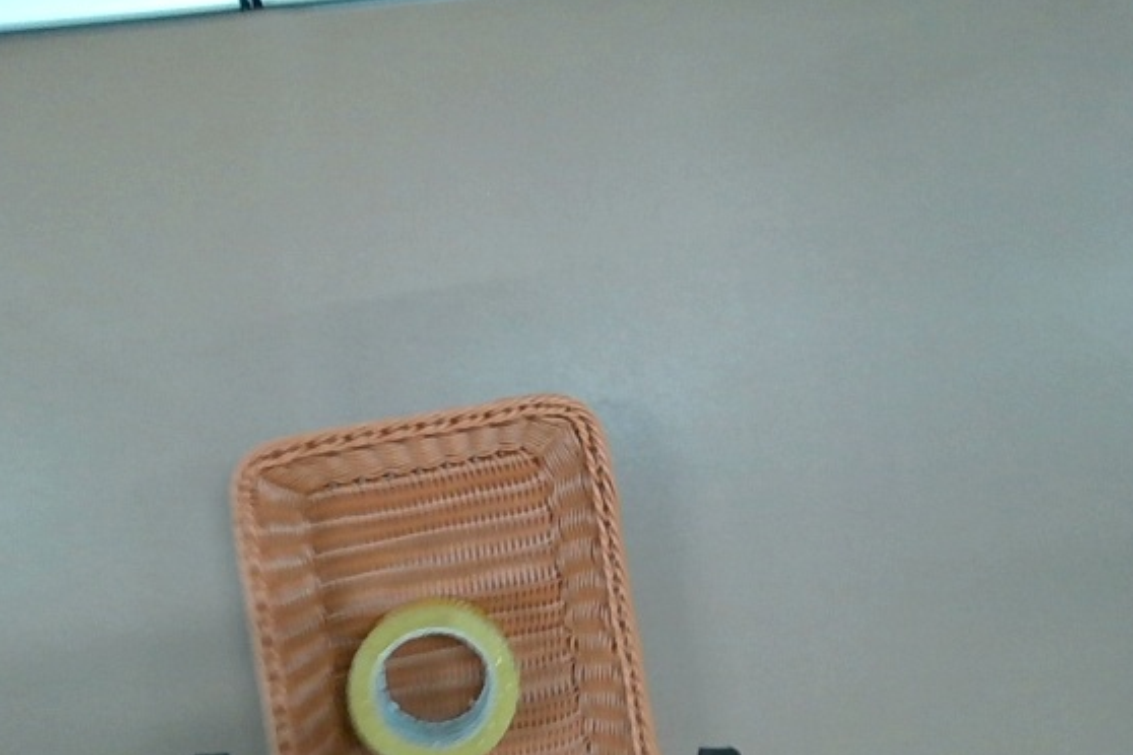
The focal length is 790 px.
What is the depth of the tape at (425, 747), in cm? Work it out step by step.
Real span ≈ 11.7 cm
Opposite edges: (372, 749), (495, 625)
Span in the image = √((495 − 372)² + (749 − 625)²) = 175 px
Depth = focal length × real span ÷ span in the image = 790 × 11.7 ÷ 175 = 52.8 cm
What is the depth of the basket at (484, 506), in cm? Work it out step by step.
Real span ≈ 24.3 cm
Opposite edges: (268, 706), (638, 645)
Span in the image = √((638 − 268)² + (706 − 645)²) = 375 px
Depth = focal length × real span ÷ span in the image = 790 × 24.3 ÷ 375 = 51.2 cm
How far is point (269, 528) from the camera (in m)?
0.519
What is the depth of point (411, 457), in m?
0.547
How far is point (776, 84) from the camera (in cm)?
58.4
